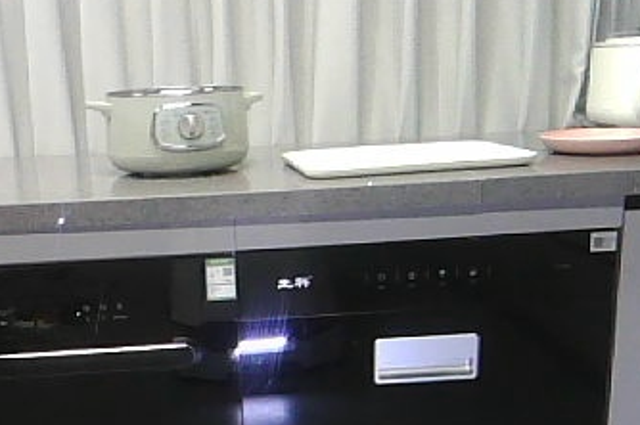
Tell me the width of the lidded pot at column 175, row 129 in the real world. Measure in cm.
13.8 centimeters
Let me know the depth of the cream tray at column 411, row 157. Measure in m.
1.576 meters
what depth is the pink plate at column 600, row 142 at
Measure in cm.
154.2 centimeters
